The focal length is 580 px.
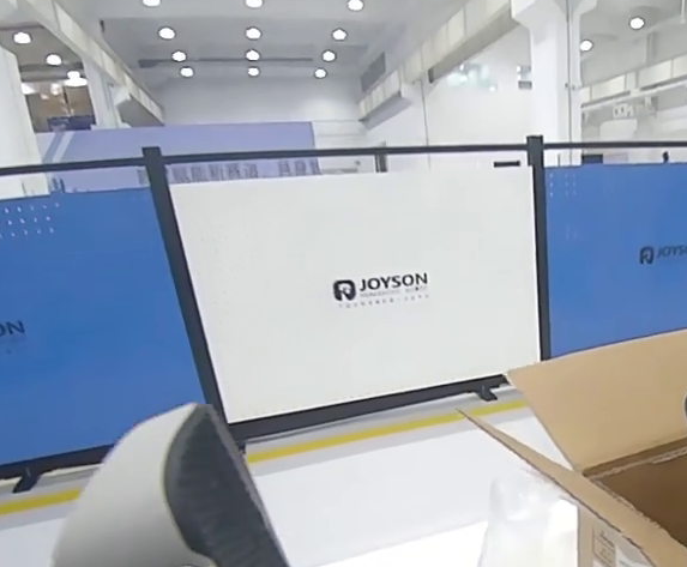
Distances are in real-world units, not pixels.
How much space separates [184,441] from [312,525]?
194.6cm

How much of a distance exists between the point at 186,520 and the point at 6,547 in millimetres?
2490

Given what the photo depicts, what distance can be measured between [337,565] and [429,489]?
1.486m

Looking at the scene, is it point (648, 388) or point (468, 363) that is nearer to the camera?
point (648, 388)

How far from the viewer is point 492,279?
8.744ft

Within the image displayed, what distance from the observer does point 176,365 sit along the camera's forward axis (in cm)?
255.5

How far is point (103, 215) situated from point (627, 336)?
2315 mm

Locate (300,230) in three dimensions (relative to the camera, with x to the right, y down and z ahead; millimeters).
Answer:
(-162, -205, 2557)

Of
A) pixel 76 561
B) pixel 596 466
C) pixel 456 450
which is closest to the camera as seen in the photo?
pixel 76 561

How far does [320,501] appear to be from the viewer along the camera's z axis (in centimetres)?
203.0

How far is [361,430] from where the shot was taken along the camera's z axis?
261.8 cm

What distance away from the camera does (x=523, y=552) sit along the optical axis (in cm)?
52.4

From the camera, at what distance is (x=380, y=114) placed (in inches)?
339.29

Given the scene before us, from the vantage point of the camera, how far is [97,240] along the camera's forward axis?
97.94 inches

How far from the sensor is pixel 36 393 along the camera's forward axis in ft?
8.263

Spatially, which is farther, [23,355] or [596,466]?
[23,355]

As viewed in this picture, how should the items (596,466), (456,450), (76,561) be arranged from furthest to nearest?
(456,450), (596,466), (76,561)

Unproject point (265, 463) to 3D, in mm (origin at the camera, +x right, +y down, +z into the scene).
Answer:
(-335, 736, 2452)

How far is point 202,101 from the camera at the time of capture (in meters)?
8.876

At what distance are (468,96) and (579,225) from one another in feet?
18.591

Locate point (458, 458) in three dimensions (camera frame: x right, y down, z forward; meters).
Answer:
(0.427, 0.668, 2.169)

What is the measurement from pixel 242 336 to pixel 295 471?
61.0 centimetres

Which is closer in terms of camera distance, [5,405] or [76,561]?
[76,561]
